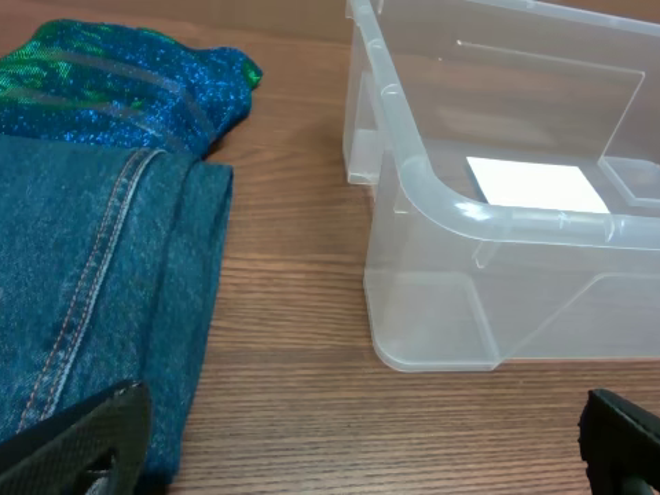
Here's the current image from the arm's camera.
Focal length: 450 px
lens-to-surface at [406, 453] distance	0.223 m
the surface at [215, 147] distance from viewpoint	0.381 m
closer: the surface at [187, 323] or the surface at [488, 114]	the surface at [187, 323]
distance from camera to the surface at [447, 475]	0.218 m
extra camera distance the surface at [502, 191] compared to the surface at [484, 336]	0.152 m
